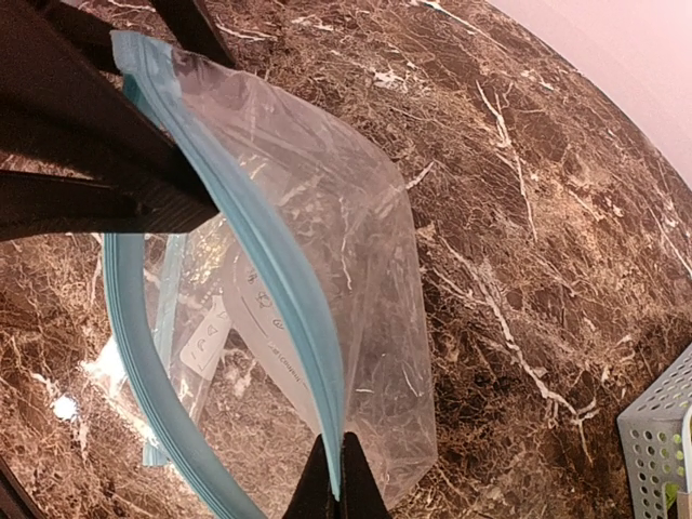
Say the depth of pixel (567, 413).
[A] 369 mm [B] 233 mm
[B] 233 mm
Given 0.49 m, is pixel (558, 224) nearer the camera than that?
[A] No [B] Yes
[B] Yes
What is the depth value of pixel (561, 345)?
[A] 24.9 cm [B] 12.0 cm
[A] 24.9 cm
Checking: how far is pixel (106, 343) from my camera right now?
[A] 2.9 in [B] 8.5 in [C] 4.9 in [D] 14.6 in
[B] 8.5 in
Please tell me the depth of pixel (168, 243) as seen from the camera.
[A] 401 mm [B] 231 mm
[B] 231 mm
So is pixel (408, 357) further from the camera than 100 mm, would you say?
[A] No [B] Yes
[B] Yes
